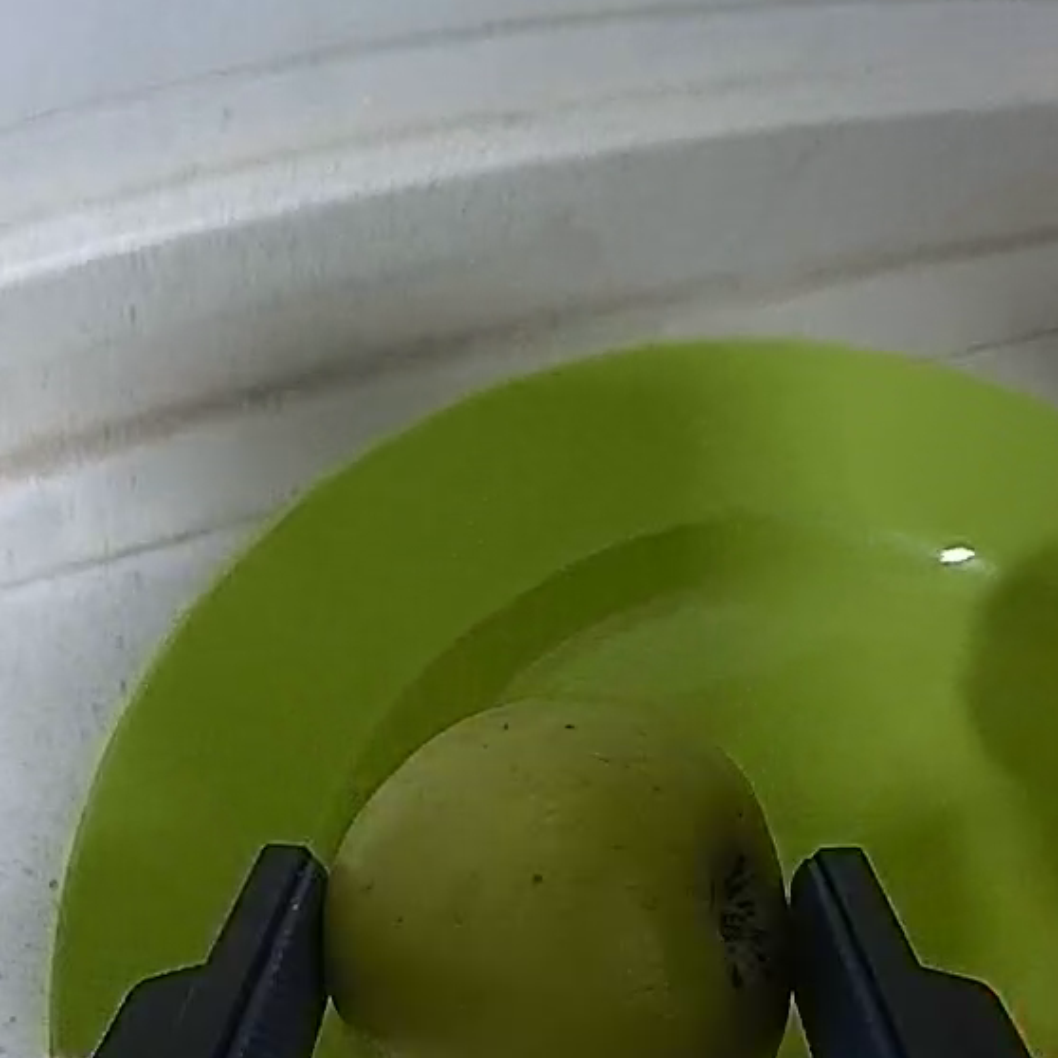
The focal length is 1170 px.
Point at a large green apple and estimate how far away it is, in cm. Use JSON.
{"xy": [556, 901], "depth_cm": 9.6}
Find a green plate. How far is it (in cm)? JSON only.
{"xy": [873, 567], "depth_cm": 19.6}
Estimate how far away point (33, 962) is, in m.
0.157
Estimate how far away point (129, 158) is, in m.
0.181
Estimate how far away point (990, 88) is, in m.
0.226
